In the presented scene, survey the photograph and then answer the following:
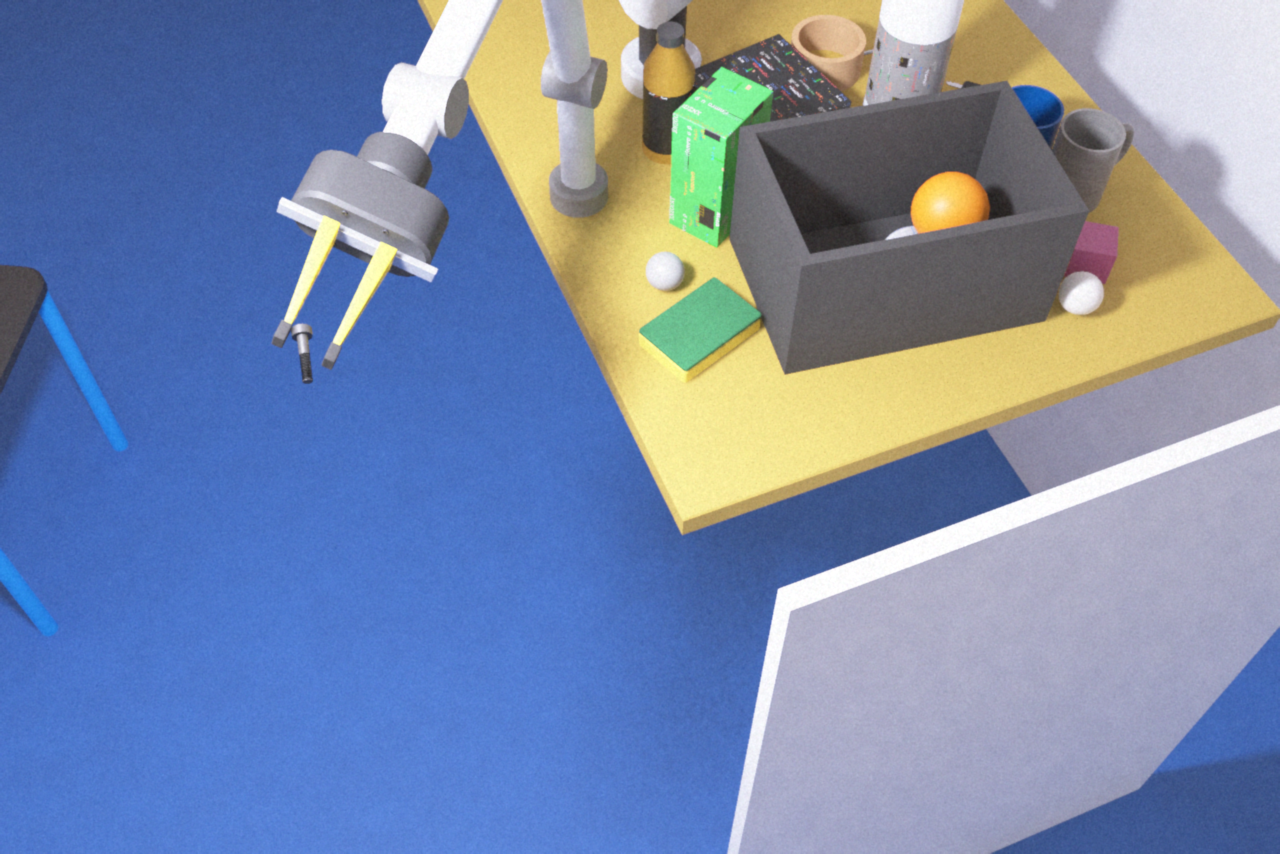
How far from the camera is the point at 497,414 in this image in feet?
8.326

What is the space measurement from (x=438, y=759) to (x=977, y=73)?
4.298ft

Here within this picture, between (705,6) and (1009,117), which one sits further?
(705,6)

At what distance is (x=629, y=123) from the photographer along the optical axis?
1.643m

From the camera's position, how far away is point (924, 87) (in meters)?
1.547

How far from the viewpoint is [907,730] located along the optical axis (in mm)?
1399

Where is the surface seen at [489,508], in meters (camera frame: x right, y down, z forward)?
(-0.271, 0.147, 2.416)

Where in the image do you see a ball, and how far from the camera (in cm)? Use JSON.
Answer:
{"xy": [1081, 293], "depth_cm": 143.6}

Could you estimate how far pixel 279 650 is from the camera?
225.0 centimetres

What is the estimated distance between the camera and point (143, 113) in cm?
301.4

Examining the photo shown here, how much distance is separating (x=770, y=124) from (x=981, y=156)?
27.2 cm

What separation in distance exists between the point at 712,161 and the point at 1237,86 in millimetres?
703

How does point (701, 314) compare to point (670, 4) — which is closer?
point (701, 314)

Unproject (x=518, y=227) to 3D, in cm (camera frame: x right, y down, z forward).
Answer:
(-25.6, -42.0, 282.0)

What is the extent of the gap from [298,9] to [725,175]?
214.6 centimetres

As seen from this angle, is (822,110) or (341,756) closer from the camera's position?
(822,110)

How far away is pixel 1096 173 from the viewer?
1505 millimetres

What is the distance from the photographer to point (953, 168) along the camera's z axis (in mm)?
1511
